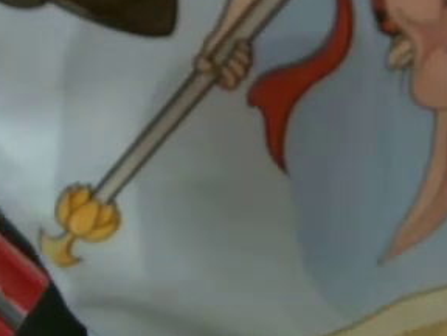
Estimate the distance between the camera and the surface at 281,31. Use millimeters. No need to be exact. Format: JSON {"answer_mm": 49}
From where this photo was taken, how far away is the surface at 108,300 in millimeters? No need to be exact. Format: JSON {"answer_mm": 64}
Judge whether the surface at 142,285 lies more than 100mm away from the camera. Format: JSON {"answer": false}
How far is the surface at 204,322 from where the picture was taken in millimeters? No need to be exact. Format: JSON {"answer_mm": 63}
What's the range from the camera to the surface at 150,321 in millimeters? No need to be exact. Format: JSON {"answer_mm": 65}
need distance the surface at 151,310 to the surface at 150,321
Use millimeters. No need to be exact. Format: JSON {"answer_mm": 2}
